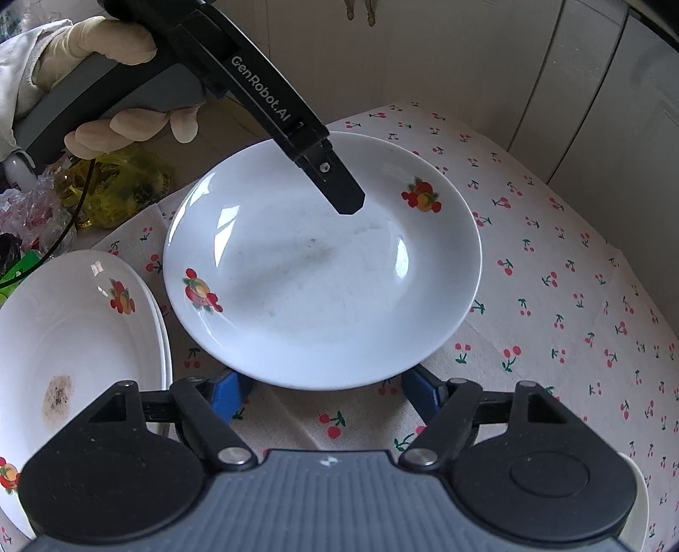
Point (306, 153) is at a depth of 12.7 centimeters.
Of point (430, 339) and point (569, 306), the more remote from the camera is point (569, 306).
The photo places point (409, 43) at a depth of 42.8 centimeters.
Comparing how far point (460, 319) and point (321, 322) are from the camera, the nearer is point (460, 319).
